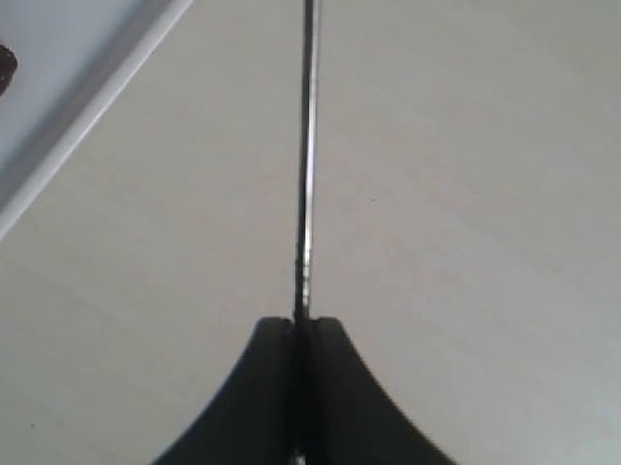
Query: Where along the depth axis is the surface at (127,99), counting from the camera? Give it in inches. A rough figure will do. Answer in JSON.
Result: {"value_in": 10}
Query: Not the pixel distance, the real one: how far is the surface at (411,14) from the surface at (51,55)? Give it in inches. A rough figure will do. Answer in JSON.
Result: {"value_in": 6}
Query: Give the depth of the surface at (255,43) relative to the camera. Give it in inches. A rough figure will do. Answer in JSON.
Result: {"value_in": 10}
